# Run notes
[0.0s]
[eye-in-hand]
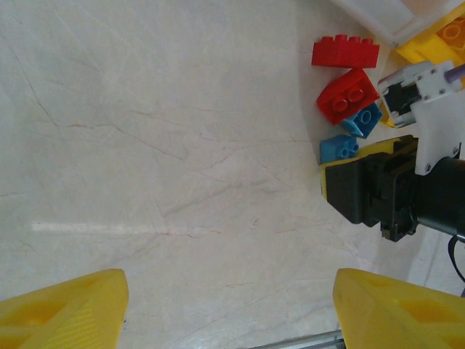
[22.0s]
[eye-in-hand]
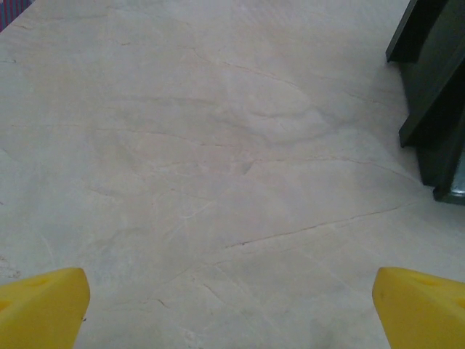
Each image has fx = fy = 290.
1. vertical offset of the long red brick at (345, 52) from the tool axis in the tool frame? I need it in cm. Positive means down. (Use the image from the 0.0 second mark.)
-6
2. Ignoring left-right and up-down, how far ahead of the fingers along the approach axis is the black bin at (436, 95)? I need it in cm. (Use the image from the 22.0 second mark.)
8
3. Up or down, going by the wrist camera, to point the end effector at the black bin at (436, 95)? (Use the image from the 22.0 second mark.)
up
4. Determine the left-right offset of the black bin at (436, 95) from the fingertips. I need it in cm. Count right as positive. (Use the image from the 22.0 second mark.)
11
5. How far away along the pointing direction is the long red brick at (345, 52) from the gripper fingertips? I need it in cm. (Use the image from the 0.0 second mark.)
19
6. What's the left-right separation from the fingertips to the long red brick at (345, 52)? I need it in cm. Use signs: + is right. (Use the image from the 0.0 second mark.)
10
